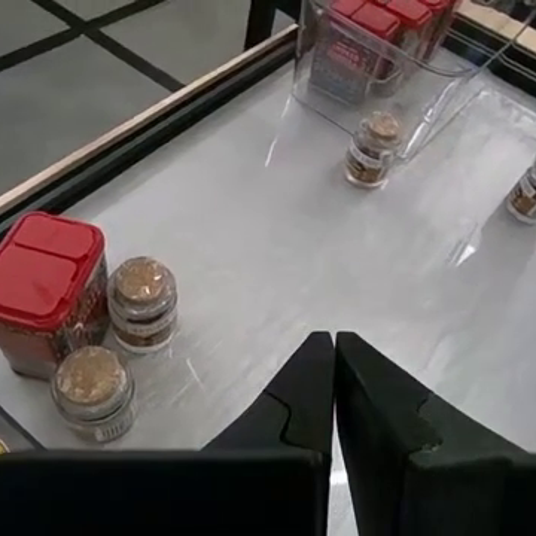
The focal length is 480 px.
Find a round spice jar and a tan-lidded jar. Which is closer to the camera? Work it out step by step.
Round spice jar: pixel (91, 386), depth: about 23.8 cm
Tan-lidded jar: pixel (142, 288), depth: about 27.3 cm
Comparison: 23.8 < 27.3
Closer to the camera: round spice jar
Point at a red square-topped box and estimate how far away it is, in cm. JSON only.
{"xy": [39, 289], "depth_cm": 23.6}
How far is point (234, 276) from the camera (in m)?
0.362
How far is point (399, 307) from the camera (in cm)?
37.5
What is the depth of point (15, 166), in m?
1.454
